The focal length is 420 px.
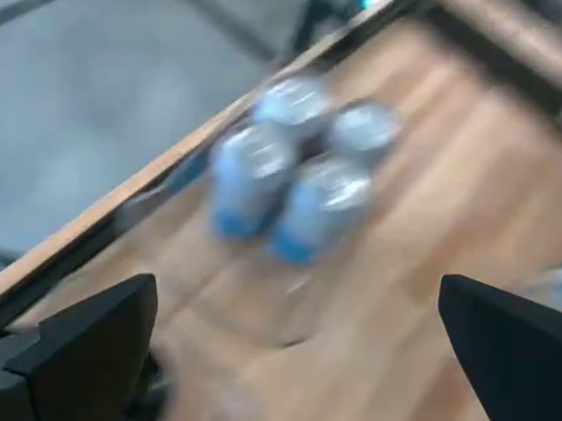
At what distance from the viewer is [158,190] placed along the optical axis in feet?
1.375

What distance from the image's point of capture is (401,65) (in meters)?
0.582

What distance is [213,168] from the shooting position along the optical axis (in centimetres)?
45.3

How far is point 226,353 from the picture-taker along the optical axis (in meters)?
0.374

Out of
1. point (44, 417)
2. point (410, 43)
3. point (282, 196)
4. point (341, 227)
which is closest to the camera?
point (44, 417)

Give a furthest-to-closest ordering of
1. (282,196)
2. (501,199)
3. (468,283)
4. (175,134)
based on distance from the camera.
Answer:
(175,134) > (501,199) > (282,196) > (468,283)

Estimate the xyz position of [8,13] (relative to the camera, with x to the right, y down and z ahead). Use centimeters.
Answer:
(-101.5, -73.3, 152.5)

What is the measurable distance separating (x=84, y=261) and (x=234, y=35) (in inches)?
60.20

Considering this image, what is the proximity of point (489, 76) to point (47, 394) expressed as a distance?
67.9 cm

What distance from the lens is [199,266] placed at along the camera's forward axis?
0.403 metres

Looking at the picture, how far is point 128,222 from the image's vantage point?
0.402 metres

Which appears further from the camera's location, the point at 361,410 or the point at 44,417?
the point at 361,410

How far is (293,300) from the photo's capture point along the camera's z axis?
0.408 meters

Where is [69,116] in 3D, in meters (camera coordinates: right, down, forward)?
(-0.717, -0.316, 1.391)

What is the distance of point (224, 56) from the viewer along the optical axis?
1647 millimetres

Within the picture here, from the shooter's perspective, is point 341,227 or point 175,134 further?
point 175,134

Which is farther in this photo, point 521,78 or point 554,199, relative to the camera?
point 521,78

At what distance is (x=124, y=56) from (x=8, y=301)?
4.624 feet

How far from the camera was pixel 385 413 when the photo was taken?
38.1 centimetres

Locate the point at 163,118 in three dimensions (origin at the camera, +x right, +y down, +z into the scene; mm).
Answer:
(-414, -324, 1464)

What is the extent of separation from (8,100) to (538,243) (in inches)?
61.06

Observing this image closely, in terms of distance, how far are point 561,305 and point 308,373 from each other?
0.707ft

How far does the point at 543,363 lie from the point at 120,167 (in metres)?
1.409
